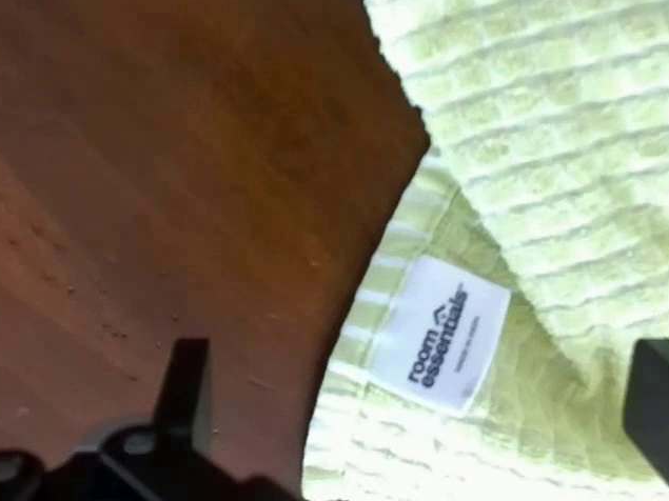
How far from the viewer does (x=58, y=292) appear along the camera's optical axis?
0.641 ft

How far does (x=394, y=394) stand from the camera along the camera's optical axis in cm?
19.2

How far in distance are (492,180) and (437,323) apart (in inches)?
1.45

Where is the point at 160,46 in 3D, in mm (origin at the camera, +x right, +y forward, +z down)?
(-42, 187, -49)

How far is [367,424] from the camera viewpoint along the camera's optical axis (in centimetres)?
19.5

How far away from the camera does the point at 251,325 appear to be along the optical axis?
20.4 cm

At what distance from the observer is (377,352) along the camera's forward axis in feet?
0.632

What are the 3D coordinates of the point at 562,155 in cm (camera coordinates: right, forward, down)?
(5.3, 18.7, -2.2)

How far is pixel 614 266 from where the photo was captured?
19.3 cm

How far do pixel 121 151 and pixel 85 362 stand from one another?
5.7cm

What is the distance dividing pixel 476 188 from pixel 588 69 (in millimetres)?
36

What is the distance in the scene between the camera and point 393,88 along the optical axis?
196 millimetres

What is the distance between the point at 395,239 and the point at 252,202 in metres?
0.038

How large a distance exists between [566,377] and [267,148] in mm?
94

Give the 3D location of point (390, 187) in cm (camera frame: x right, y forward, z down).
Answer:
(1.4, 20.1, -1.6)

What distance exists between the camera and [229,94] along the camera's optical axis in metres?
0.191

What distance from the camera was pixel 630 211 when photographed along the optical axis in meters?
0.191

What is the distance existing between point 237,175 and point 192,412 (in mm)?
84
